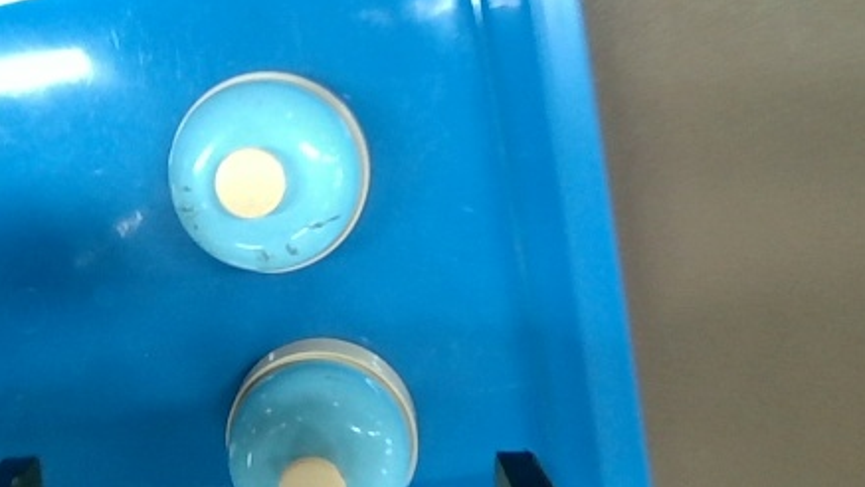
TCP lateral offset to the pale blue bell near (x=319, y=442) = 0.01 meters to the right
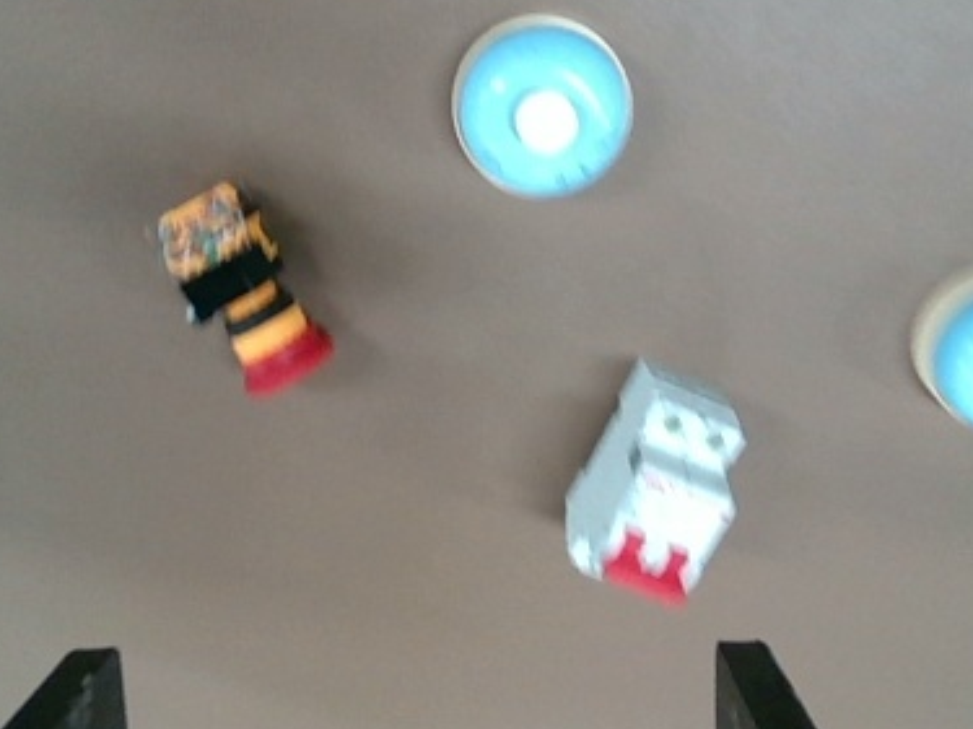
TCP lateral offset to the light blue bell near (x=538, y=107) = 0.03 meters to the right
